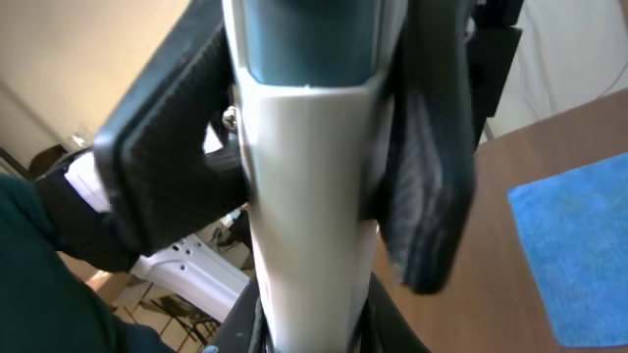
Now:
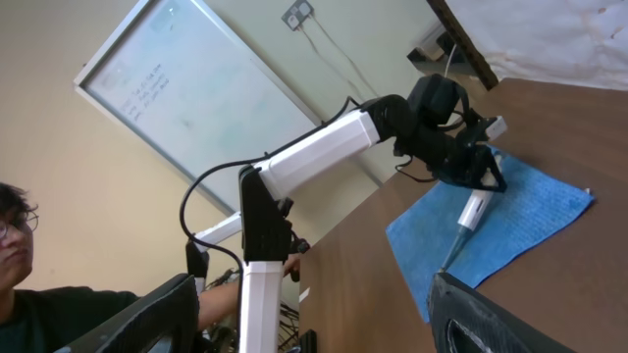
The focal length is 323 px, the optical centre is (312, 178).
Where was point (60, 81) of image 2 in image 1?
out of view
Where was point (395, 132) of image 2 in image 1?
out of view
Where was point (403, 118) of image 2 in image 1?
out of view
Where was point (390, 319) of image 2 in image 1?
[491, 309]
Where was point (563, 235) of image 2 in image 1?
out of view
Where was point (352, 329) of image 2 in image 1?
[430, 297]
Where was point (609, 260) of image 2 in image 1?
out of view
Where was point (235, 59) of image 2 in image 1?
out of view
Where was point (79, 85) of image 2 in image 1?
out of view
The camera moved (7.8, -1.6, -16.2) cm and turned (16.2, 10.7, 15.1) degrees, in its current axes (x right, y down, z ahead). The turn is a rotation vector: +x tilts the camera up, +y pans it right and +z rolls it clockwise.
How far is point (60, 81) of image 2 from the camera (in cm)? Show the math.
Same point in image 1: out of view, so can't triangulate
Depth ≈ 148.5 cm
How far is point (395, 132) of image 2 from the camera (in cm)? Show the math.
Same point in image 1: out of view, so can't triangulate
Depth ≈ 49.4 cm
